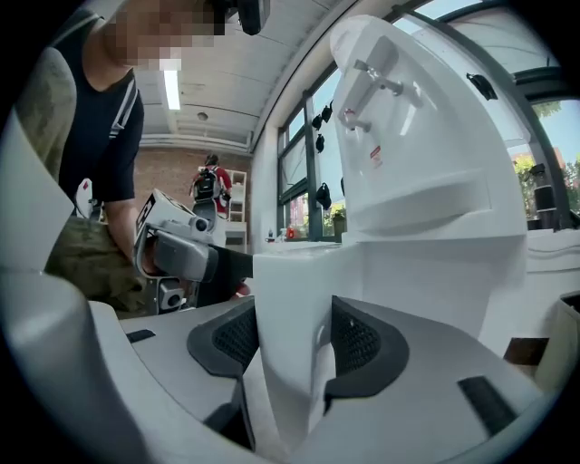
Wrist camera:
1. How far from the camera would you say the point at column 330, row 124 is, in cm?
120.6 cm from the camera.
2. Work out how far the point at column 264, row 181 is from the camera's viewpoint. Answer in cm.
Somewhere near 214.9 cm.
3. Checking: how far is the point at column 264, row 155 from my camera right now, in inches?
It's 85.3 in away.
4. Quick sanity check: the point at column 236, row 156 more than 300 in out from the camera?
Nope
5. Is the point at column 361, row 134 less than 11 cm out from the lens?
Nope
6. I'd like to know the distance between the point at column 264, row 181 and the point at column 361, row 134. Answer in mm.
approx 2082 mm
